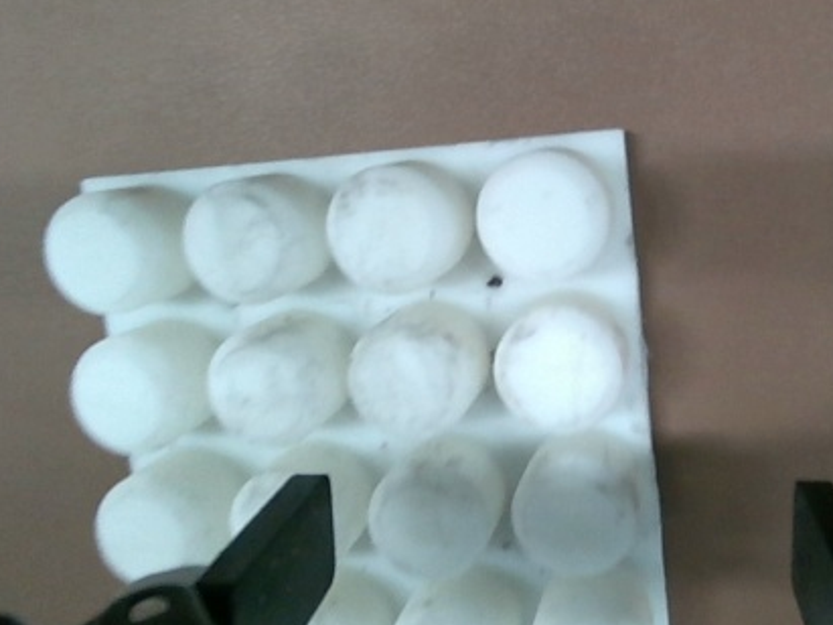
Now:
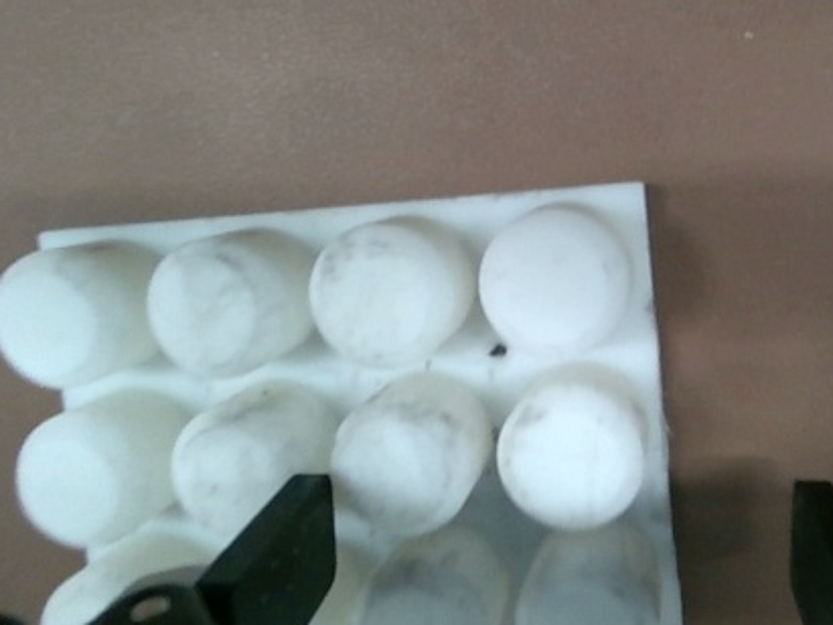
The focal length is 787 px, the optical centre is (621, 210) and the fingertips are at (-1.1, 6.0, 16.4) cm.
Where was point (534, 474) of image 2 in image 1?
[526, 384]
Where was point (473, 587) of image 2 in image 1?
[474, 486]
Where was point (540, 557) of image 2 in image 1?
[533, 459]
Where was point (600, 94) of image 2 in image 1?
[584, 50]
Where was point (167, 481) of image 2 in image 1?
[204, 396]
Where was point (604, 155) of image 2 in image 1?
[588, 105]
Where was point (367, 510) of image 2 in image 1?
[380, 419]
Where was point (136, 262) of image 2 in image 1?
[171, 204]
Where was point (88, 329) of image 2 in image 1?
[130, 263]
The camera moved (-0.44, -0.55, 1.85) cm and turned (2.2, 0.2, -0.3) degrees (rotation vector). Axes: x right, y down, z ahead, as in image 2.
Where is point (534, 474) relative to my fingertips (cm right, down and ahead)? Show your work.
In image 1: (526, 384)
Lens distortion: small
With the camera's turn undone = (526, 384) rotated by (-2.2, -0.2, 0.3) degrees = (521, 416)
Shift in y = 416 - 474 = -58 px
Pixels from centre = 416 - 210 = 206 px
Depth = (focal length * move down - pixels from centre * move ahead) / shift = (787 * (-0.55) - 206 * 1.85) / (-58) = (-432.85 - 381.1) / (-58) = -813.95 / (-58) = 14.0 cm
Right of the camera = (x - centre x) * depth / focal length = (534 - 621) * 14.0 / 787 = -1.5 cm
Down from the camera = (y - centre y) * depth / focal length = (474 - 210) * 14.0 / 787 = 4.7 cm
Offset = (right, down, depth) - fingertips = (-1.5, 4.7, 14.0) - (-1.1, 6.0, 16.4) = (-0.4, -1.3, -2.4) cm
Between the fingers? maybe
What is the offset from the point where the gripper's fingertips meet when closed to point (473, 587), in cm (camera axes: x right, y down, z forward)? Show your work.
In image 1: (474, 486)
Lens distortion: small
With the camera's turn undone = (474, 486) rotated by (-2.2, -0.2, 0.3) degrees = (467, 520)
Shift in y = 520 - 587 = -67 px
Pixels from centre = 520 - 210 = 310 px
Depth = (focal length * move down - pixels from centre * move ahead) / shift = (787 * (-0.55) - 310 * 1.85) / (-67) = (-432.85 - 573.5) / (-67) = -1006.35 / (-67) = 15.0 cm
Right of the camera = (x - centre x) * depth / focal length = (473 - 621) * 15.0 / 787 = -2.8 cm
Down from the camera = (y - centre y) * depth / focal length = (587 - 210) * 15.0 / 787 = 7.2 cm
Offset = (right, down, depth) - fingertips = (-2.8, 7.2, 15.0) - (-1.1, 6.0, 16.4) = (-1.7, 1.2, -1.4) cm
Between the fingers? maybe
